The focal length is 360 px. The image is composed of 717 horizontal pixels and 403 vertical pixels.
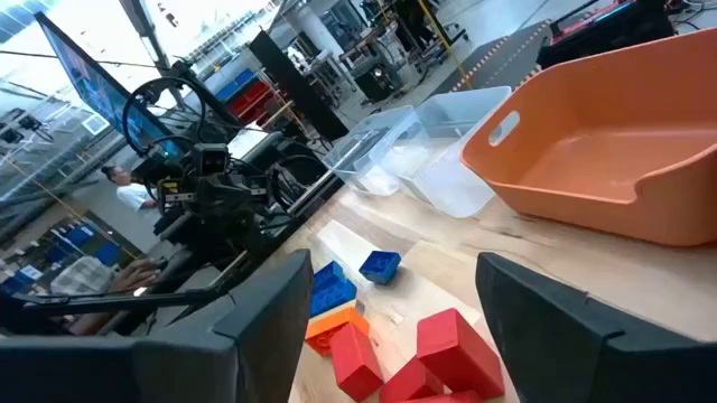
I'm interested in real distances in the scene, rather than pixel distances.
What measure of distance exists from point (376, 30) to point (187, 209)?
4567 millimetres

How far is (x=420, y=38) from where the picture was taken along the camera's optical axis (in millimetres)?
4579

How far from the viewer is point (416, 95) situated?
170.89 inches

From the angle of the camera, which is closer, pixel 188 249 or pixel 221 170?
pixel 221 170

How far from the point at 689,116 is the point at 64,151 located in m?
5.216

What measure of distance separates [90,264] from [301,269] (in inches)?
199.36

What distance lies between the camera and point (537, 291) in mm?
77

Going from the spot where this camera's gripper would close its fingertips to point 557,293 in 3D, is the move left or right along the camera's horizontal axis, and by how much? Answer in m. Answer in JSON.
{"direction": "right", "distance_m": 0.029}

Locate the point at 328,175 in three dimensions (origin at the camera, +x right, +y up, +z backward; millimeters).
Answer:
(-83, 68, -846)

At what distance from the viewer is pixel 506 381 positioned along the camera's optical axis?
0.801 ft

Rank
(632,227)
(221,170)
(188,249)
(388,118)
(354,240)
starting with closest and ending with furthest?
(632,227) < (354,240) < (221,170) < (388,118) < (188,249)

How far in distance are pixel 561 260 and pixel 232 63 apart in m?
4.828

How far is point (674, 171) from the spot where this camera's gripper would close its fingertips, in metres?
0.179

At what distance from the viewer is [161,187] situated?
21.08 inches

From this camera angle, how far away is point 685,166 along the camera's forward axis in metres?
0.188

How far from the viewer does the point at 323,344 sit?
38.1 cm

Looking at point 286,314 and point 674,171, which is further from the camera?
point 674,171

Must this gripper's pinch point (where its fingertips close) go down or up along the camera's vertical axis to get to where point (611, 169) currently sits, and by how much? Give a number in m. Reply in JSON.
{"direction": "up", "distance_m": 0.050}

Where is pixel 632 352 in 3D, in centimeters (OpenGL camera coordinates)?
(4.0, -2.2, -5.3)

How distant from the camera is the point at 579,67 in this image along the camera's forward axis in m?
0.342

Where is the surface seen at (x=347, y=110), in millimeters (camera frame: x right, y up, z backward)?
(-223, 1260, -4855)

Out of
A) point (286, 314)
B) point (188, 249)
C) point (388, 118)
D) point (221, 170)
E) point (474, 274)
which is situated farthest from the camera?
point (188, 249)

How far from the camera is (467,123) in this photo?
21.11 inches

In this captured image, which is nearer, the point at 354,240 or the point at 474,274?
the point at 474,274

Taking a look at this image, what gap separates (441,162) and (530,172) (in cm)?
9.8

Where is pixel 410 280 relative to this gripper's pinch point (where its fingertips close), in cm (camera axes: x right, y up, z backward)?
(3.9, -6.3, -28.4)
